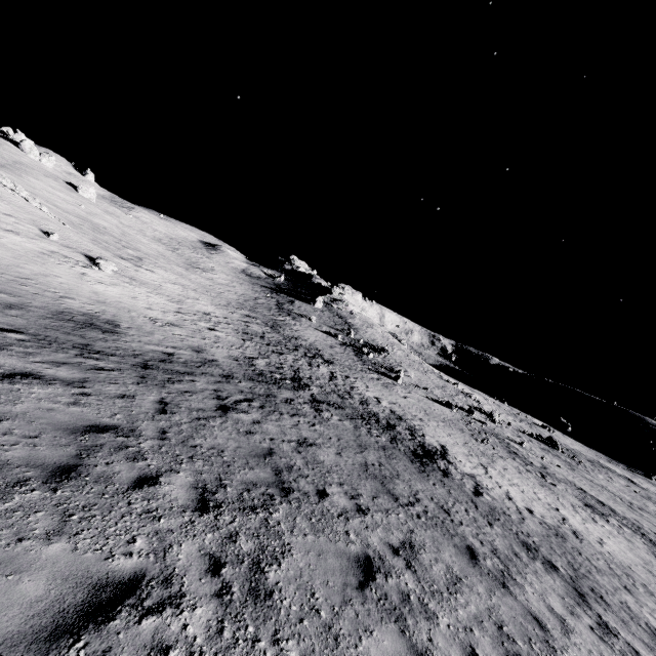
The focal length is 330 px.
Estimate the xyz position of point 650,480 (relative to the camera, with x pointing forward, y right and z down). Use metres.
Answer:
(71.25, 70.03, 33.06)

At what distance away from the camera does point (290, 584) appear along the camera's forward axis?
15.5ft

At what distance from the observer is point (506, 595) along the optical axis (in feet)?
23.4

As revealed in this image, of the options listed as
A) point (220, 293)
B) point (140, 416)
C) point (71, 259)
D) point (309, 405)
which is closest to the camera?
point (140, 416)

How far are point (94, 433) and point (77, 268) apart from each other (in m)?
21.1

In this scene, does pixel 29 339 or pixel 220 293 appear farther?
pixel 220 293

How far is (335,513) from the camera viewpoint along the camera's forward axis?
7387mm

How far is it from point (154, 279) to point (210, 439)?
31.4 m

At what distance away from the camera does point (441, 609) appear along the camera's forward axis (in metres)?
5.69

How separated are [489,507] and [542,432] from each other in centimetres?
6955

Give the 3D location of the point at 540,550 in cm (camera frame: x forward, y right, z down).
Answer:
(1116, 723, 758)

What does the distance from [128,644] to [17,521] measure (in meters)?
2.00

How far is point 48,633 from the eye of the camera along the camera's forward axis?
9.32 ft

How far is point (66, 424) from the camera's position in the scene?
247 inches

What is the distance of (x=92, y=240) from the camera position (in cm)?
3216

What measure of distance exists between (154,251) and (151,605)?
201ft

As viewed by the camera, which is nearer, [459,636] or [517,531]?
[459,636]

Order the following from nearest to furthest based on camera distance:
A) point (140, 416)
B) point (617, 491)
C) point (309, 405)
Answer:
point (140, 416) → point (309, 405) → point (617, 491)

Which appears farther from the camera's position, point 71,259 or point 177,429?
point 71,259

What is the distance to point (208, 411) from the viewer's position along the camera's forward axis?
10484 mm

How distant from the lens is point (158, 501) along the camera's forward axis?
5.21 m

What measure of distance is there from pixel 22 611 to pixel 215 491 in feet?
11.3

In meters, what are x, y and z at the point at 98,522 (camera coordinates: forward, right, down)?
(4.27, -2.98, 2.53)
